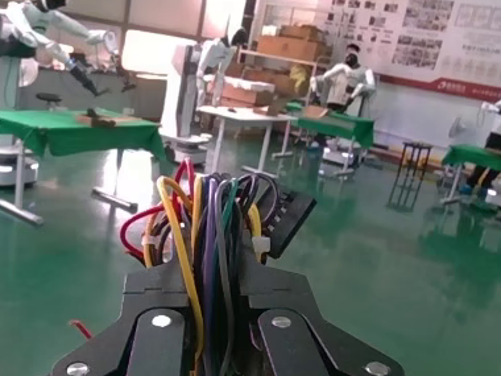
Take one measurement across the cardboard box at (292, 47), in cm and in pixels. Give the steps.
Real size ≈ 94.4 cm
Edge pixels: (259, 42), (327, 54)
Size in pixels = √((327 - 259)² + (54 - 42)²) = 69 px
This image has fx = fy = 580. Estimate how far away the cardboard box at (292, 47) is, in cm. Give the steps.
Distance = focal length · real size / size in pixels = 580 · 94.4 / 69 = 793.5 cm
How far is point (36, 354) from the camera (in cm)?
237.5
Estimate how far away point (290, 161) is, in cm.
730.0
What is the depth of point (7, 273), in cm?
305.9
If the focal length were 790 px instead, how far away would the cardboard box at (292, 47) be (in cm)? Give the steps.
Distance = focal length · real size / size in pixels = 790 · 94.4 / 69 = 1080.8 cm
